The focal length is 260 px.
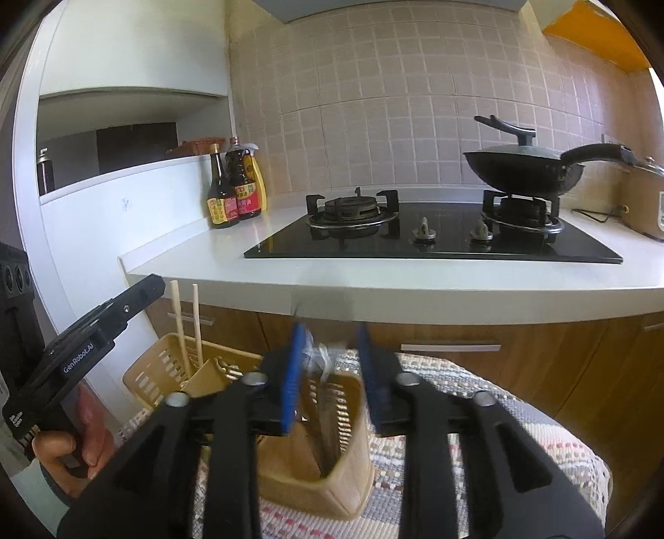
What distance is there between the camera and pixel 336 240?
0.462 metres

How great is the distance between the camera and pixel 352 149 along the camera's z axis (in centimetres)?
78.7

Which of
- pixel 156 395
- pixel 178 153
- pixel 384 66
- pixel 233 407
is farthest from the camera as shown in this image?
pixel 178 153

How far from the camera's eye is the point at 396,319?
1.001ft

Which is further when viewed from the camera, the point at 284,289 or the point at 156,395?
the point at 284,289

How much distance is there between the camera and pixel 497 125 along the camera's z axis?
1.228 feet

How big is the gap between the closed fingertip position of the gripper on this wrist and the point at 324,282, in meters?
0.196

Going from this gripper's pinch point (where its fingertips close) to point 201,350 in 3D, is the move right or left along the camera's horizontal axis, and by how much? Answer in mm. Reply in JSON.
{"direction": "left", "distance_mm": 106}

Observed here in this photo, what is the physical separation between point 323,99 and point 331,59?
0.159 metres

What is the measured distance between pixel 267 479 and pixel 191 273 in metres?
0.411

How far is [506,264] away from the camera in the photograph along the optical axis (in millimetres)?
300

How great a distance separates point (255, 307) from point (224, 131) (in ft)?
2.738

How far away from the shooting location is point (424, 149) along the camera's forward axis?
71.7 cm

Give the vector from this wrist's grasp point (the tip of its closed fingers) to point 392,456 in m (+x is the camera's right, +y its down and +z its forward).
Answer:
(0.060, 0.148, 0.069)

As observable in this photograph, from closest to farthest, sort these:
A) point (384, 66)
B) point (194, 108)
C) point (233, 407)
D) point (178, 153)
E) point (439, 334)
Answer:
point (233, 407) → point (439, 334) → point (384, 66) → point (178, 153) → point (194, 108)

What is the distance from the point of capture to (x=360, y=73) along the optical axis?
25.93 inches

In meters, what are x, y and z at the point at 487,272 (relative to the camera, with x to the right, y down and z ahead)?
(0.203, 0.003, 0.289)

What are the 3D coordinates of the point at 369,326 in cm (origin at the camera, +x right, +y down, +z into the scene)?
(5.2, 7.4, 33.2)

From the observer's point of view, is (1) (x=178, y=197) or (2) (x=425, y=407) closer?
(2) (x=425, y=407)

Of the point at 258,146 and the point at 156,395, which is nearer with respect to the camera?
the point at 156,395

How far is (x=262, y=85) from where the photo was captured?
0.758 metres

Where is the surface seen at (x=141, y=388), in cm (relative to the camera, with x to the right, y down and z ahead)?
(-16.1, 10.1, 15.6)

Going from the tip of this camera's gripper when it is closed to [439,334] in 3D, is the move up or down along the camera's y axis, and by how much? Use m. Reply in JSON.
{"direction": "down", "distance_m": 0.049}

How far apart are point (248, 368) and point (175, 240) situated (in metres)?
0.634

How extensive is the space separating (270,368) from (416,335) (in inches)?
10.88

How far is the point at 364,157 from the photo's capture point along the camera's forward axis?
2.590ft

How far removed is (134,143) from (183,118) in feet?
0.866
